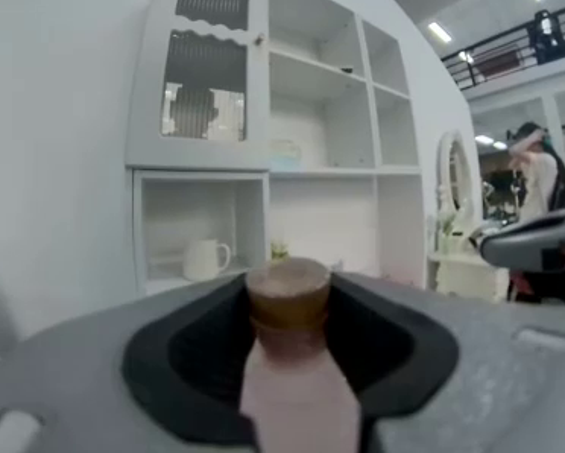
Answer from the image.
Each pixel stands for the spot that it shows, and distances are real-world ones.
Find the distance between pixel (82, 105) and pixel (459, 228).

I get 201.9 centimeters.

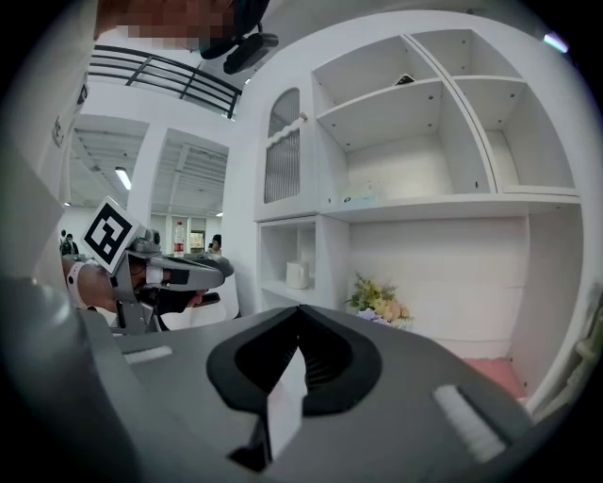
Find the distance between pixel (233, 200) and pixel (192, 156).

I get 146.6 centimeters.

